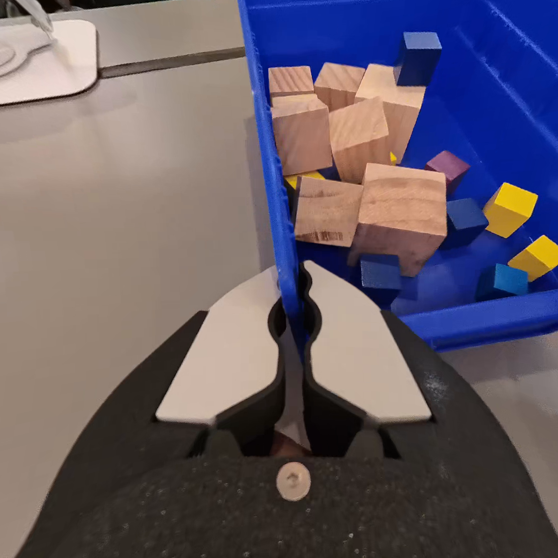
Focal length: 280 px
What's the camera depth reading for the surface at (x=164, y=180) in mm?
Roughly 260 millimetres.

I want to know how far the surface at (x=509, y=513) is from the camera. (in mm)
Roughly 45 millimetres.

What is the distance between the camera and the surface at (x=65, y=105) in mm?
Roughly 315 millimetres.

the depth at the surface at (x=234, y=402) in mm?
Roughly 66 millimetres.

From where this photo was taken, how far away is the surface at (x=474, y=170) in mm?
Roughly 241 millimetres.

Which sits in front relative to the camera, the surface at (x=271, y=314) or the surface at (x=437, y=138)?
The surface at (x=271, y=314).

Say how far the surface at (x=234, y=402) is from the surface at (x=65, y=105). (in mm)
Roughly 387 millimetres.

How distant is the surface at (x=474, y=170) from the surface at (x=509, y=513) in mm?
Roughly 276 millimetres.

